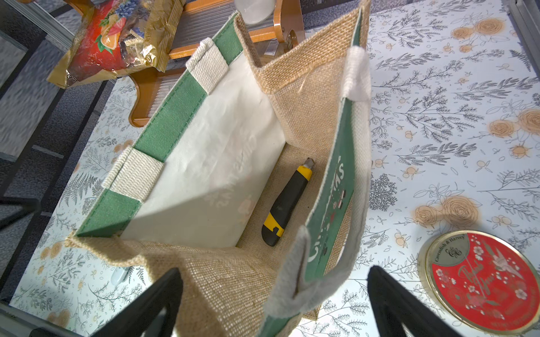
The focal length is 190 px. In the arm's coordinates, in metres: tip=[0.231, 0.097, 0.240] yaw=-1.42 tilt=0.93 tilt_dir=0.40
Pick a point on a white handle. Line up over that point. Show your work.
White handle: at (294, 277)
Where the gripper would land: (273, 277)
Error right in the image ≈ 0.011 m
Error up in the image ≈ 0.001 m
Image right, in the arm's axes = (cos(yaw), sin(yaw)) = (cos(-1.42), sin(-1.42)) = (0.150, -0.989)
Image up, in the arm's axes = (-sin(yaw), cos(yaw)) = (0.989, 0.150)
Move = error right × image right + error up × image up = 0.011 × (0.150, -0.989) + 0.001 × (0.989, 0.150) = (0.003, -0.011) m
New position = tip + move = (0.231, 0.097) + (0.003, -0.011) = (0.234, 0.086) m
Length of the move = √(0.003² + (-0.011)²) = 0.011 m
Lined up before the move (within 0.02 m)? 0.011 < 0.02, so yes
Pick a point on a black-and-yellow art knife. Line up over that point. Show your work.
Black-and-yellow art knife: at (287, 201)
Where the gripper would land: (273, 277)
Error right in the image ≈ -0.045 m (measured parallel to the ground, though from here the point appears right of the landing spot)
Error up in the image ≈ 0.101 m
Image right, in the arm's axes = (cos(yaw), sin(yaw)) = (cos(-1.42), sin(-1.42)) = (0.150, -0.989)
Image up, in the arm's axes = (-sin(yaw), cos(yaw)) = (0.989, 0.150)
Move = error right × image right + error up × image up = -0.045 × (0.150, -0.989) + 0.101 × (0.989, 0.150) = (0.093, 0.060) m
New position = tip + move = (0.231, 0.097) + (0.093, 0.060) = (0.324, 0.157) m
Length of the move = √(0.093² + 0.060²) = 0.111 m
Lined up before the move (within 0.02 m)? 0.111 ≥ 0.02, so no
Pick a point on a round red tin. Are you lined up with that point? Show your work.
Round red tin: at (481, 280)
Where the gripper would land: (273, 277)
Error right in the image ≈ 0.184 m
Error up in the image ≈ -0.008 m
Image right, in the arm's axes = (cos(yaw), sin(yaw)) = (cos(-1.42), sin(-1.42)) = (0.150, -0.989)
Image up, in the arm's axes = (-sin(yaw), cos(yaw)) = (0.989, 0.150)
Move = error right × image right + error up × image up = 0.184 × (0.150, -0.989) + (-0.008) × (0.989, 0.150) = (0.020, -0.183) m
New position = tip + move = (0.231, 0.097) + (0.020, -0.183) = (0.251, -0.086) m
Length of the move = √(0.020² + (-0.183)²) = 0.184 m
Lined up (within 0.02 m)? 0.184 ≥ 0.02, so no
